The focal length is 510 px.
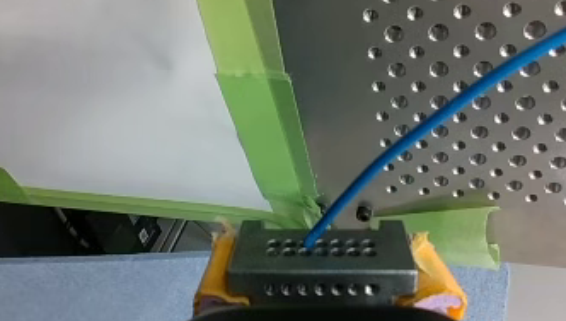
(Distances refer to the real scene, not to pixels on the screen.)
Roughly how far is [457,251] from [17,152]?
349 millimetres

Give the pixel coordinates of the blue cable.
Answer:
(476, 89)

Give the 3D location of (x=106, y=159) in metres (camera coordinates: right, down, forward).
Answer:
(-0.132, 0.000, 0.394)

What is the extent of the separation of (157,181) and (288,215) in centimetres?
10.4

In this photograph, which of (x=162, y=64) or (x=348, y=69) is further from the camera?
(x=162, y=64)

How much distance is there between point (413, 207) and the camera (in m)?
0.326

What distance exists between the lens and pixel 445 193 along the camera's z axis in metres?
0.307

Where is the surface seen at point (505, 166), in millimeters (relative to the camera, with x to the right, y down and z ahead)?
(123, 3, 278)

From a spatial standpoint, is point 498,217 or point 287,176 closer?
point 498,217

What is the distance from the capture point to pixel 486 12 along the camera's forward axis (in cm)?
21.9

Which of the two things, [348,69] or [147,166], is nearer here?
[348,69]

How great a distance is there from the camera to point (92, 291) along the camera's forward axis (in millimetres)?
437

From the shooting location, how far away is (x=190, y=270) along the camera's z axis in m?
0.403

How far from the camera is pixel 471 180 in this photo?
29.6 cm

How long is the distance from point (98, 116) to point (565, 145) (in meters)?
0.290

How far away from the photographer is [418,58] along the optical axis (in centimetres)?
24.6

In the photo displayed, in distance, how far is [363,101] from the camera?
10.83 inches

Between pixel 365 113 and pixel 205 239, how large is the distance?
748 mm
